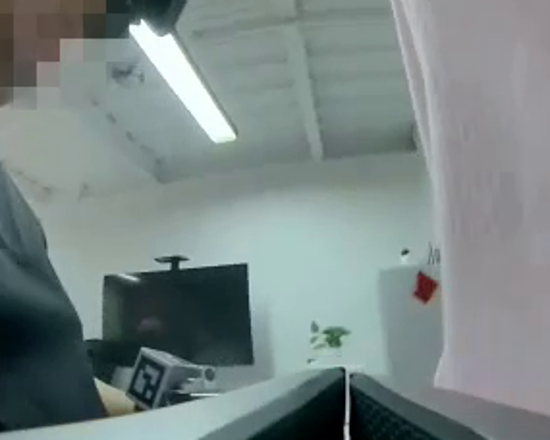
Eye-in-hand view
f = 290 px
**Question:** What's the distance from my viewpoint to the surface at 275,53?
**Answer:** approx. 179.7 cm

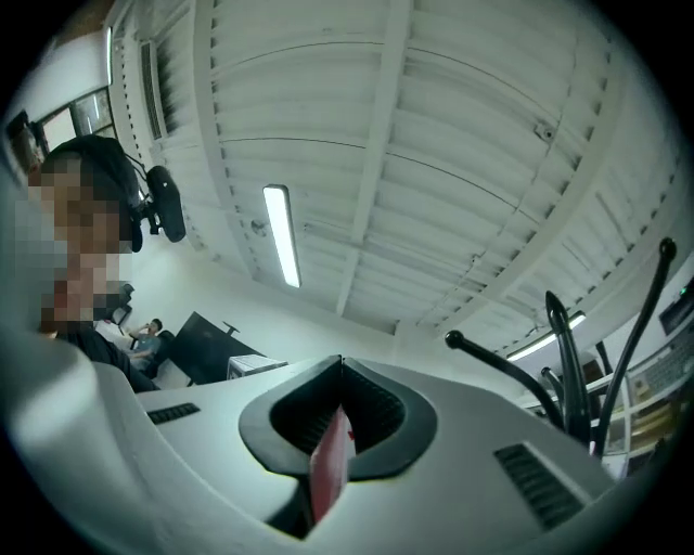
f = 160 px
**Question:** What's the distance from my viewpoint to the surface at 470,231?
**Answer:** approx. 112.8 cm

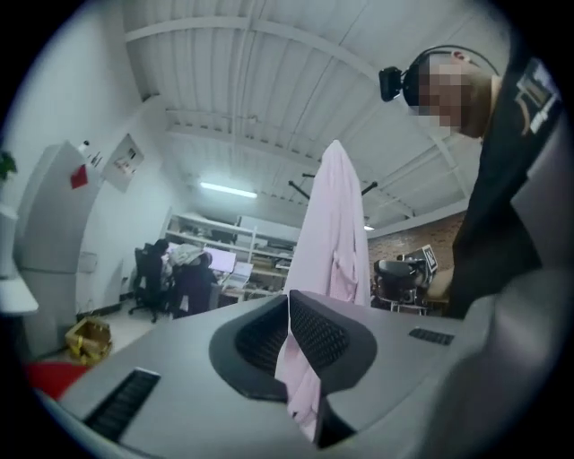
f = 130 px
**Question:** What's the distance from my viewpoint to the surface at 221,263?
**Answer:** approx. 223.0 cm

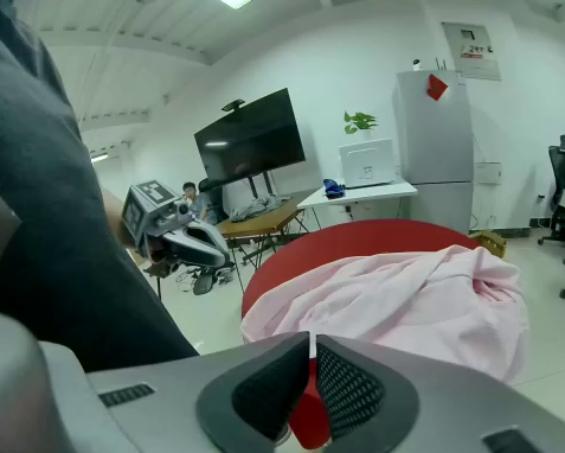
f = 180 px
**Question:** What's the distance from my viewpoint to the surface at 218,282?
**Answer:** approx. 230.1 cm

